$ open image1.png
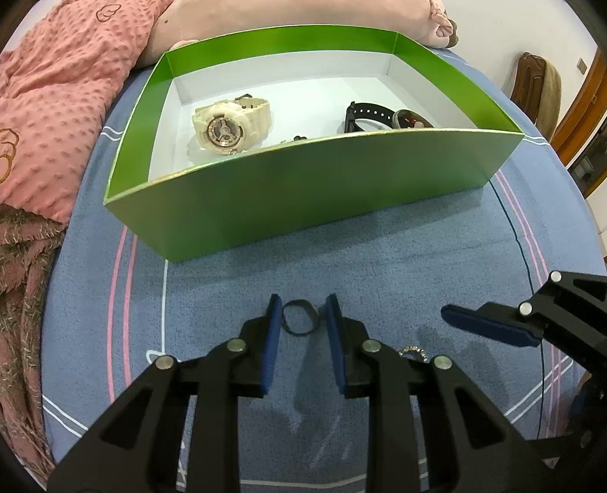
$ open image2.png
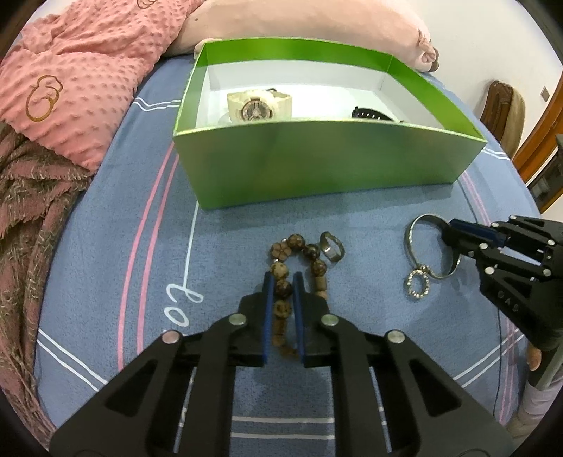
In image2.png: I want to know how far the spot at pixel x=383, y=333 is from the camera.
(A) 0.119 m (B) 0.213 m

(A)

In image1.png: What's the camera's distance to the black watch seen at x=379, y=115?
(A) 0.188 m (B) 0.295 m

(A)

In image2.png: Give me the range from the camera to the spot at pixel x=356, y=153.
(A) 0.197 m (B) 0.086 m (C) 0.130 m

(C)

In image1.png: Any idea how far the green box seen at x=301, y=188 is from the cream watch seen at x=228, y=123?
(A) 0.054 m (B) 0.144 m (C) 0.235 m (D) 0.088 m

(D)

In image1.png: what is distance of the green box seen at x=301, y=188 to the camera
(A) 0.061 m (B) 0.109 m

(B)

